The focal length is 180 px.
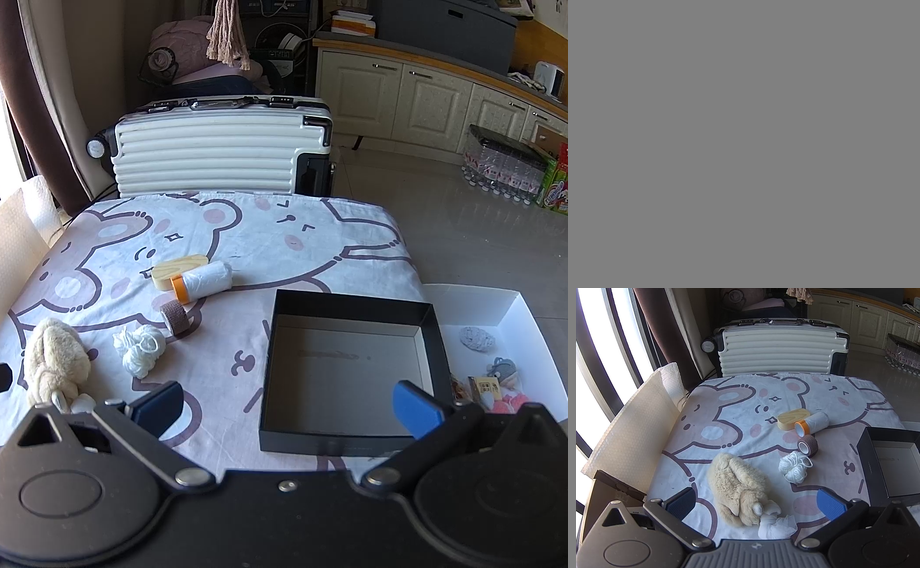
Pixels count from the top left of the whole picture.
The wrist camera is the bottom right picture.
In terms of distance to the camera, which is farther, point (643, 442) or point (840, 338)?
point (840, 338)

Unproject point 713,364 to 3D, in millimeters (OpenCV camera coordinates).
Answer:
(-143, -265, 722)

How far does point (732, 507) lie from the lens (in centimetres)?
28.7

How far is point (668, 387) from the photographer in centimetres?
59.3

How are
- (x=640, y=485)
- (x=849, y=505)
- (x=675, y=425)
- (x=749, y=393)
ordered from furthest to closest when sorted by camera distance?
(x=749, y=393) > (x=675, y=425) > (x=640, y=485) > (x=849, y=505)

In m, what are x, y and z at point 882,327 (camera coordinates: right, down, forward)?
(1.118, -0.904, 1.075)

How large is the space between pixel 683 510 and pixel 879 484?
33.6cm

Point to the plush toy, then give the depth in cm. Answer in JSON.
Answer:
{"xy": [737, 483], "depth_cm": 30.0}

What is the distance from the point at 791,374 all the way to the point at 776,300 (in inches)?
15.95

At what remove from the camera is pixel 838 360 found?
606 mm

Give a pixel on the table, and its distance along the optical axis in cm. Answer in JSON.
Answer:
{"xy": [732, 404], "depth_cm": 57.3}

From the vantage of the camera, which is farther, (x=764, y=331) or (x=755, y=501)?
(x=764, y=331)

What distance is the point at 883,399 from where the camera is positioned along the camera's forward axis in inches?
20.83

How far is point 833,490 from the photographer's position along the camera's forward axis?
334 millimetres

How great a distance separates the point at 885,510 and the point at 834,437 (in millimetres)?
395

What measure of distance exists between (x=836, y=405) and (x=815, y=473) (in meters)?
0.26

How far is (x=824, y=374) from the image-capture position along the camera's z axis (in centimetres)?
63.2

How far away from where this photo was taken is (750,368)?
26.57 inches

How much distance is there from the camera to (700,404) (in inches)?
23.63
